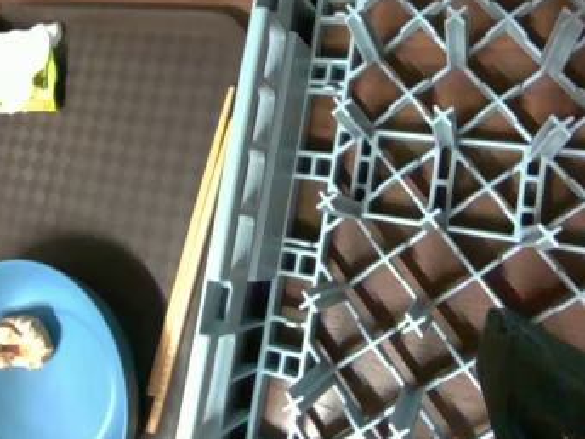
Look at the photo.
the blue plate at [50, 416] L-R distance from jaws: left by 14.5 centimeters
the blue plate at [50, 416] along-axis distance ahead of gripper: 24.4 centimeters
